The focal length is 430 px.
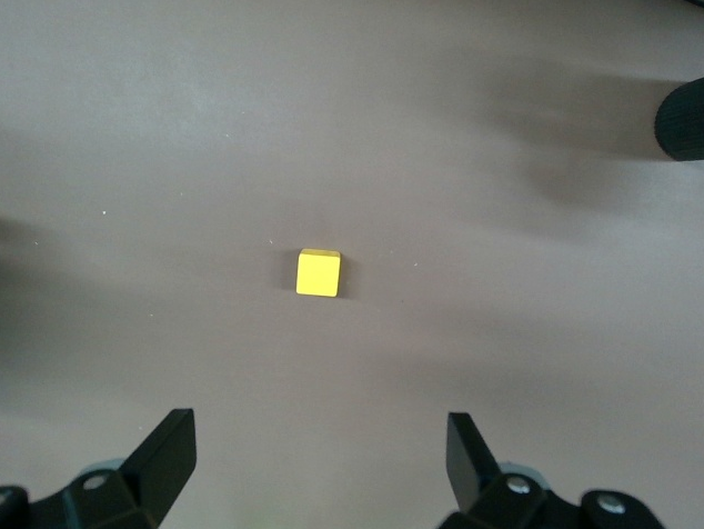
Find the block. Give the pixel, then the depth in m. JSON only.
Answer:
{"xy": [318, 273], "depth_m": 0.522}

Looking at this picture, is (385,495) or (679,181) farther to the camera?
(385,495)

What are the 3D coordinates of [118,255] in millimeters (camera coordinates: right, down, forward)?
(-311, -13, 569)

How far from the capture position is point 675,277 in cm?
57.3

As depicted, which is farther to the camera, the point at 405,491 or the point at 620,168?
the point at 405,491

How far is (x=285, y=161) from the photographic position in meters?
0.547

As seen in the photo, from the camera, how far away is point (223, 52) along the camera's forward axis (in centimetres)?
52.3

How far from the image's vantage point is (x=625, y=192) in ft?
1.815

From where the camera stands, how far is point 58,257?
0.569 m

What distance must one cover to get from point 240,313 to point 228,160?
20.3 cm

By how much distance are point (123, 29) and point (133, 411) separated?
50.6 centimetres

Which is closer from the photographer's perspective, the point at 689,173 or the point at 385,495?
the point at 689,173

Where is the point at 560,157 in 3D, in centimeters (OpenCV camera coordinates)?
(26.6, -13.7, 54.5)

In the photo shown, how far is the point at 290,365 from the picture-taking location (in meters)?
0.597

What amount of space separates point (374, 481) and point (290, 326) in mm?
268

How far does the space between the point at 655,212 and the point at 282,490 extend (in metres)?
0.649

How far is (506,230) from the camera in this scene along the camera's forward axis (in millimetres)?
563

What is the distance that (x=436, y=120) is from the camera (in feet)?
1.763
